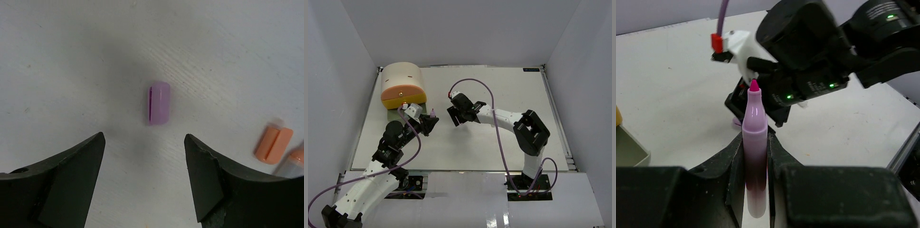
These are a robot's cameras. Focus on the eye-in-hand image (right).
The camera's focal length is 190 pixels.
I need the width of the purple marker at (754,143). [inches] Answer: Maybe 0.6 in.
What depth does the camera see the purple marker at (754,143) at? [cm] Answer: 10.5 cm from the camera.
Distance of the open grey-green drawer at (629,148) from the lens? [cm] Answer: Roughly 27.6 cm from the viewpoint.
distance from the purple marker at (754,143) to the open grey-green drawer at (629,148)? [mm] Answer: Just about 262 mm.
